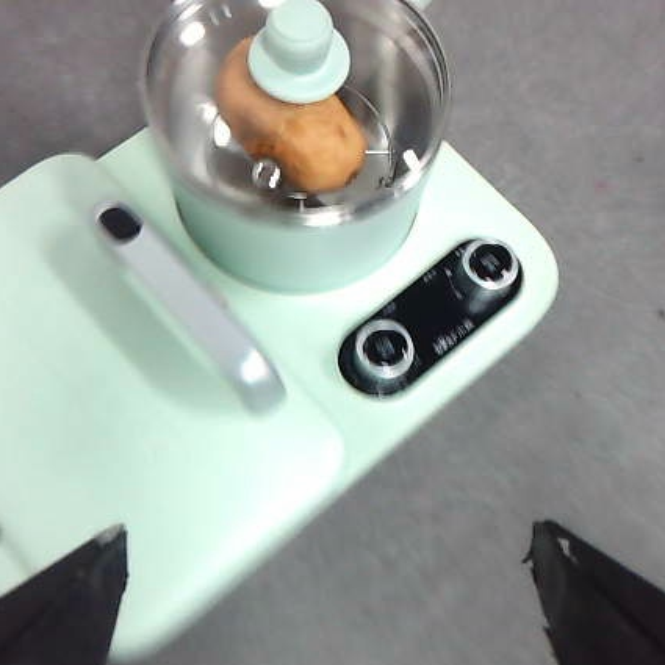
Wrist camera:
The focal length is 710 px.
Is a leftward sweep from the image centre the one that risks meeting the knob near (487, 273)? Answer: no
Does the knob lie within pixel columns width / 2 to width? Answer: yes
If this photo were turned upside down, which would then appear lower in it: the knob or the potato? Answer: the potato
